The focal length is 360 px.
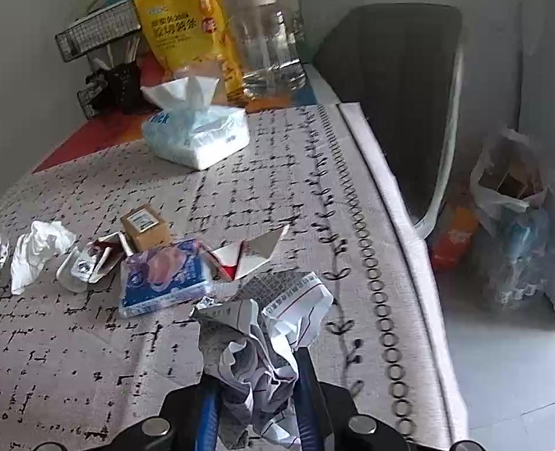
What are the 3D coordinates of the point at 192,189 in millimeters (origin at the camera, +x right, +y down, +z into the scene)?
(-97, -43, 407)

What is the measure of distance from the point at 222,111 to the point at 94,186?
0.22m

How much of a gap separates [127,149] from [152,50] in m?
0.28

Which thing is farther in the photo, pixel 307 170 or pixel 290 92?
pixel 290 92

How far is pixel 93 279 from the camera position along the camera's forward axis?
28.6 cm

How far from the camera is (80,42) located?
794 mm

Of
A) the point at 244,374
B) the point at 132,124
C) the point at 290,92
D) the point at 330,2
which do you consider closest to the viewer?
the point at 244,374

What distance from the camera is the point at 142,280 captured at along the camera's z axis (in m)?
0.26

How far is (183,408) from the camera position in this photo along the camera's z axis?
8.0cm

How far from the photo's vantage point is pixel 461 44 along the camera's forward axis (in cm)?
60.7

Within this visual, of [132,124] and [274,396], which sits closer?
[274,396]

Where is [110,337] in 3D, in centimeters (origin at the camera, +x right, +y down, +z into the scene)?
(-12.8, 8.3, 24.4)

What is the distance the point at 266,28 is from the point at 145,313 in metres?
0.57

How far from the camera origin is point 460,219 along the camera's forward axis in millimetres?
1066

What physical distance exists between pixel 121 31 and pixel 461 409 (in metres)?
1.03

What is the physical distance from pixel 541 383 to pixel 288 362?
1.11 meters

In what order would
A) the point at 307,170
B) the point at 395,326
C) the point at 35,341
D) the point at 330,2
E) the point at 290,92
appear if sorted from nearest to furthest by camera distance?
the point at 395,326
the point at 35,341
the point at 307,170
the point at 290,92
the point at 330,2

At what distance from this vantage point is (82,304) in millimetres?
279

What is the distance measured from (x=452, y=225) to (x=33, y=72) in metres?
1.49

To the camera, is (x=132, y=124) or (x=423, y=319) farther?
(x=132, y=124)

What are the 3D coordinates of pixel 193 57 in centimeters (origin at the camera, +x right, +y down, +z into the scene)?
(-17.2, -36.2, 69.1)

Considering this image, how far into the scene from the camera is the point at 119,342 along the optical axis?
0.24 metres

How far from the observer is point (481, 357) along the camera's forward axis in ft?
2.93
